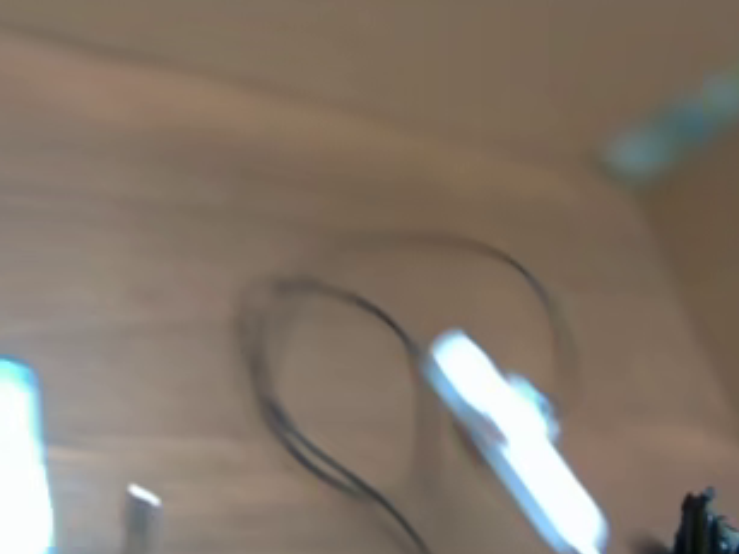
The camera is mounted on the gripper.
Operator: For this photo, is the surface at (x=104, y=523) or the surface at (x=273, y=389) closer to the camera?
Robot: The surface at (x=104, y=523) is in front.
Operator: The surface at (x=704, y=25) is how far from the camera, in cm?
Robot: The surface at (x=704, y=25) sits about 96.7 cm away.
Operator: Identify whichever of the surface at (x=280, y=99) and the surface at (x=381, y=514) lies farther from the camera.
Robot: I'd go with the surface at (x=280, y=99).
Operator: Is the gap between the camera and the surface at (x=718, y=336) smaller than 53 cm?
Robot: nope
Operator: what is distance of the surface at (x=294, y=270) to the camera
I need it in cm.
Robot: Somewhere near 71.4 cm.
